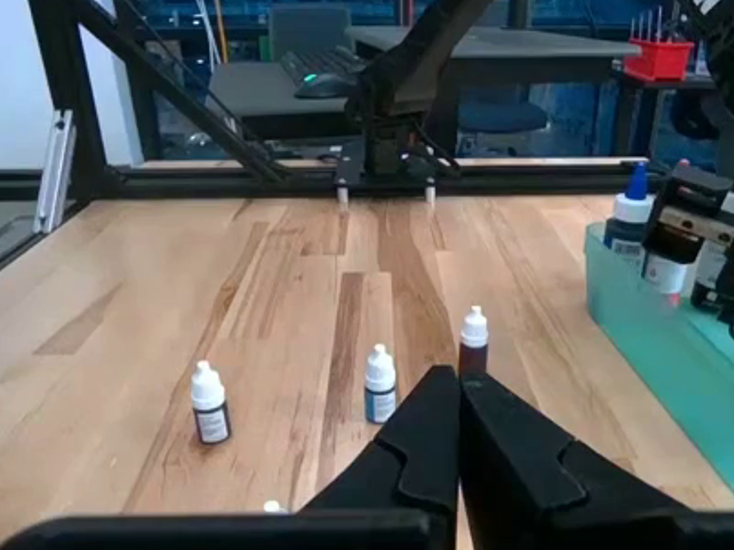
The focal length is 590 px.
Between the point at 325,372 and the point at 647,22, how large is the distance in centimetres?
239.4

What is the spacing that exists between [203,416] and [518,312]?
0.257 metres

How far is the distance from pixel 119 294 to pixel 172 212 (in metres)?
0.216

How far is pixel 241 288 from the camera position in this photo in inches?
20.56

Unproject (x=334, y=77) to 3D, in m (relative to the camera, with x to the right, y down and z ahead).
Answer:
(-0.058, -0.360, 1.095)

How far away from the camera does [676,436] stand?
1.076ft

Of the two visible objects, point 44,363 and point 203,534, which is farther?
point 44,363

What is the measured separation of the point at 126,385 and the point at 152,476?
0.313ft

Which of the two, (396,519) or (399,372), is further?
(399,372)

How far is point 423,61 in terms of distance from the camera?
0.624 metres

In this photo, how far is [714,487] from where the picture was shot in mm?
293

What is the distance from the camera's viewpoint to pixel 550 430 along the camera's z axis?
0.075 meters

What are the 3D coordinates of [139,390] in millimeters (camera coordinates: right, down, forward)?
(-146, 75, 388)

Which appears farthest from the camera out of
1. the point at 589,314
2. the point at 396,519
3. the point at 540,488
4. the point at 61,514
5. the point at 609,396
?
the point at 589,314

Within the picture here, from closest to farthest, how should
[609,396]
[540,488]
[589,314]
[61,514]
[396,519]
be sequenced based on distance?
1. [396,519]
2. [540,488]
3. [61,514]
4. [609,396]
5. [589,314]

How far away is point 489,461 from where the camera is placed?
0.076 meters

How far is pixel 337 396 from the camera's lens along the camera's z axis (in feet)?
1.235

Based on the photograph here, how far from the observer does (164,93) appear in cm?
71.1

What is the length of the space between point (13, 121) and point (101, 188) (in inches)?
72.03

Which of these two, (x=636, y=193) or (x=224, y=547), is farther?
(x=636, y=193)

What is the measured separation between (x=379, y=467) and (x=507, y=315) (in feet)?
1.353

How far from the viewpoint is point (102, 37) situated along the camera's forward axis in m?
0.677

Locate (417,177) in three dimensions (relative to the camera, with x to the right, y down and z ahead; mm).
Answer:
(64, -120, 735)
